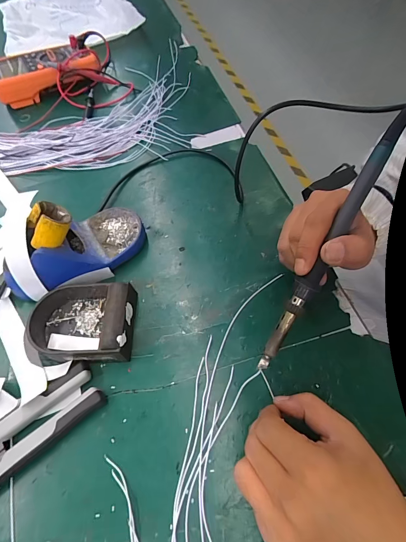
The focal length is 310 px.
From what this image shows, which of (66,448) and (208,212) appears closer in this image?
(66,448)

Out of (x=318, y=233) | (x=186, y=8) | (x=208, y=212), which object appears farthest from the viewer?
(x=186, y=8)

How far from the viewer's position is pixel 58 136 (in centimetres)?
47.5

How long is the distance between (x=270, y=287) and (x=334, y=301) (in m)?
0.068

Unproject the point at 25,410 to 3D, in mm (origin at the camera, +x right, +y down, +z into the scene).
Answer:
(-159, 125, 282)

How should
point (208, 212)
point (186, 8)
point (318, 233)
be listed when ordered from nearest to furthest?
point (318, 233) → point (208, 212) → point (186, 8)

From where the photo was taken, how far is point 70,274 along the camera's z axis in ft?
1.089

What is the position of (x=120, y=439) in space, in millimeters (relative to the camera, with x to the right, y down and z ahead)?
(-74, 150, 282)

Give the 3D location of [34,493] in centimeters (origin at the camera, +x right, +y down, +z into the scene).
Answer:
(-14.2, 18.8, 26.7)

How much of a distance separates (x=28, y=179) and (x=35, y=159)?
3.5cm

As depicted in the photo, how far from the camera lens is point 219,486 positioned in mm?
259

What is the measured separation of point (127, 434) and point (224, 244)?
0.728ft

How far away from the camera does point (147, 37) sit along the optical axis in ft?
2.068

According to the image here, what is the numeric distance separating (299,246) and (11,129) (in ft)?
1.823

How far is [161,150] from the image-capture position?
0.459 m

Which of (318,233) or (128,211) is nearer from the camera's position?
(318,233)

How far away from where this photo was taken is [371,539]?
19.0 centimetres

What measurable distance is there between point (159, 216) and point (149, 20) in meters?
0.510

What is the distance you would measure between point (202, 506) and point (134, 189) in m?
0.364

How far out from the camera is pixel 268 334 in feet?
1.040

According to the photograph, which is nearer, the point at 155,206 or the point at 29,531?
the point at 29,531

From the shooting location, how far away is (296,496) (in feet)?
0.625

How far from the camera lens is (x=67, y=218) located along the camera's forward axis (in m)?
0.316
